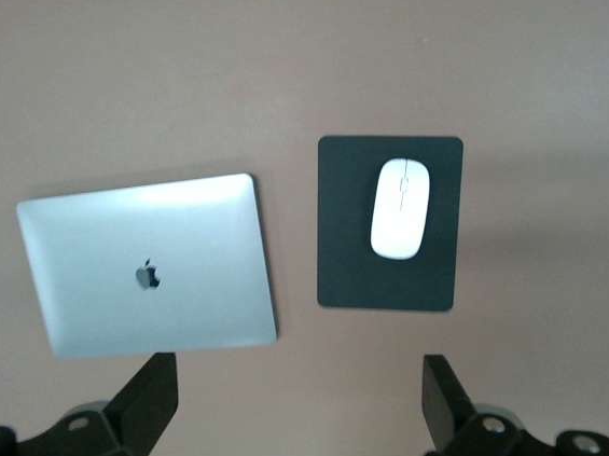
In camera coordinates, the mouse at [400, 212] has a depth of 47 cm.
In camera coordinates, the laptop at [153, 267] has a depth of 52 cm.
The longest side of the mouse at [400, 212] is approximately 11 cm.
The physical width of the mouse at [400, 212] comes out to 6 cm.
